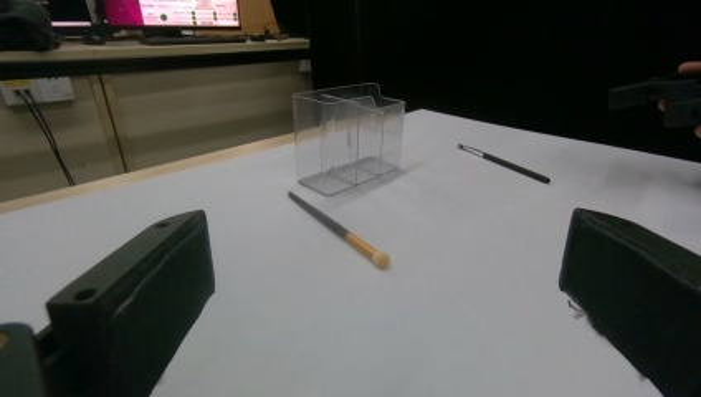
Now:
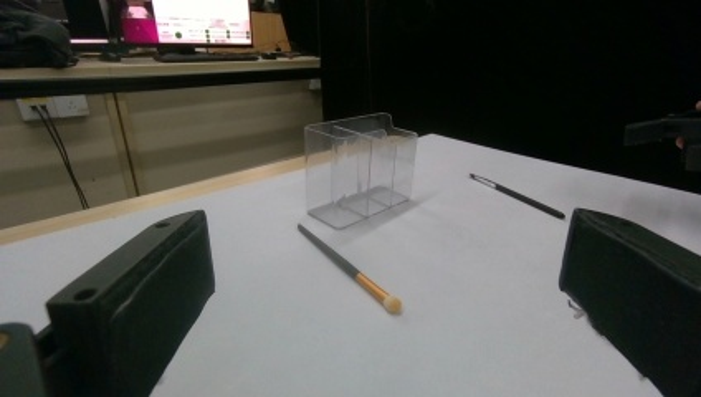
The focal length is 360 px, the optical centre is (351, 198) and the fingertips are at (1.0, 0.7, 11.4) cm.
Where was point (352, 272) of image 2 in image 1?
[341, 232]
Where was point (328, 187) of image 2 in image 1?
[317, 159]
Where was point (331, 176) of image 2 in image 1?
[321, 147]
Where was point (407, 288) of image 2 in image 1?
[395, 246]
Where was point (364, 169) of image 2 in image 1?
[353, 140]
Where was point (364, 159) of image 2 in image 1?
[352, 131]
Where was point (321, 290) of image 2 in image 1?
[312, 249]
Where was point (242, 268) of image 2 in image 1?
[234, 233]
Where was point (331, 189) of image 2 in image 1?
[321, 160]
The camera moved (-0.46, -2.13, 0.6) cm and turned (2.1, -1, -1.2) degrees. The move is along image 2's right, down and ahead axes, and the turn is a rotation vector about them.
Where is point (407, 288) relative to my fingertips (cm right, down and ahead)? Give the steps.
Same point in image 1: (395, 246)
Lens distortion: small
Without the rotation = (395, 246) rotated by (-2.1, 1, 1.2) degrees = (400, 261)
Shift in y = 261 - 288 = -27 px
Pixels from centre = 261 - 198 = 63 px
Depth = (focal length * move down - pixels from centre * move ahead) / shift = (360 * (-2.13) - 63 * 0.6) / (-27) = (-766.8 - 37.8) / (-27) = -804.6 / (-27) = 29.8 cm
Right of the camera = (x - centre x) * depth / focal length = (407 - 351) * 29.8 / 360 = 4.6 cm
Down from the camera = (y - centre y) * depth / focal length = (288 - 198) * 29.8 / 360 = 7.5 cm
From the fingertips = (right, down, depth) - fingertips = (4.6, 7.5, 29.8) - (1.0, 0.7, 11.4) = (3.6, 6.8, 18.4) cm
Between the fingers? no
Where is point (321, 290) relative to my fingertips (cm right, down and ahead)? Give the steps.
Same point in image 1: (312, 249)
Lens distortion: small
Without the rotation = (312, 249) rotated by (-2.1, 1, 1.2) degrees = (317, 262)
Shift in y = 262 - 290 = -28 px
Pixels from centre = 262 - 198 = 64 px
Depth = (focal length * move down - pixels from centre * move ahead) / shift = (360 * (-2.13) - 64 * 0.6) / (-28) = (-766.8 - 38.4) / (-28) = -805.2 / (-28) = 28.8 cm
Right of the camera = (x - centre x) * depth / focal length = (321 - 351) * 28.8 / 360 = -2.4 cm
Down from the camera = (y - centre y) * depth / focal length = (290 - 198) * 28.8 / 360 = 7.4 cm
From the fingertips = (right, down, depth) - fingertips = (-2.4, 7.4, 28.8) - (1.0, 0.7, 11.4) = (-3.4, 6.7, 17.4) cm
Between the fingers? no
